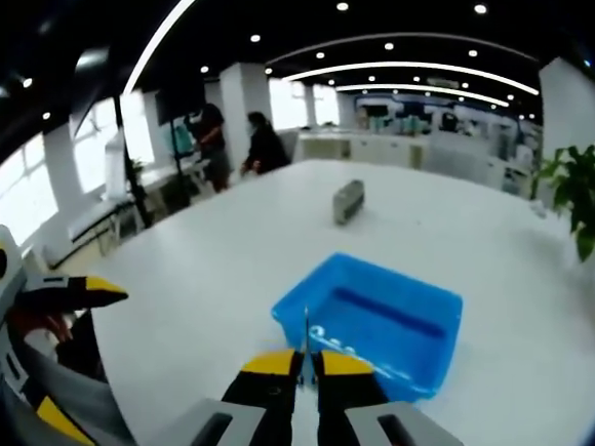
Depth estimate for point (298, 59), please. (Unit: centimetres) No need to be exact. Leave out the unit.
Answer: 343
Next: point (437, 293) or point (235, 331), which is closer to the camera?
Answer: point (437, 293)
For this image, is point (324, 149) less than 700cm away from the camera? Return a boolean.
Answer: True
